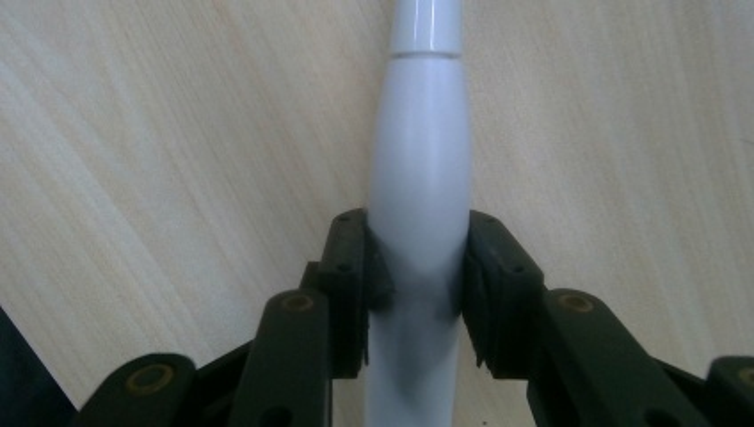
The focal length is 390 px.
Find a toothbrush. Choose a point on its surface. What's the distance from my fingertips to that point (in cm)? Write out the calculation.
Where the fingertips would meet: pixel (406, 235), depth ≈ 11.2 cm
Toothbrush: pixel (417, 214), depth ≈ 8.3 cm
Forward = object depth − fingertip depth = 8.3 − 11.2 = -2.9 cm
Right of the fingertips ≈ 0.0 cm
Down from the fingertips ≈ -0.6 cm
Straight-line distance = √(forward² + right² + down²) = √((-2.9)² + 0.0² + (-0.6)²) = 3.0 cm
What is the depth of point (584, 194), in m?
0.122
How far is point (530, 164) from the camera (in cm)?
12.0
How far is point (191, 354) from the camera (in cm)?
13.1
